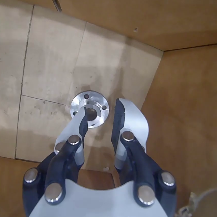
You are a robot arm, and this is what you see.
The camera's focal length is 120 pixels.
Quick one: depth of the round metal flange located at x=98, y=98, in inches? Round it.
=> It's about 7 inches away.
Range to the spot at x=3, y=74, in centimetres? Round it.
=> Around 15 centimetres.
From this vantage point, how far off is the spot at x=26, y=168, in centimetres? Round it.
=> Somewhere near 18 centimetres.
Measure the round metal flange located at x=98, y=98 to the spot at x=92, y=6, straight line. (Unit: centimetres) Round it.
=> Estimated: 10 centimetres.
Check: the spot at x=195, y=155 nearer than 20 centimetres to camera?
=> yes
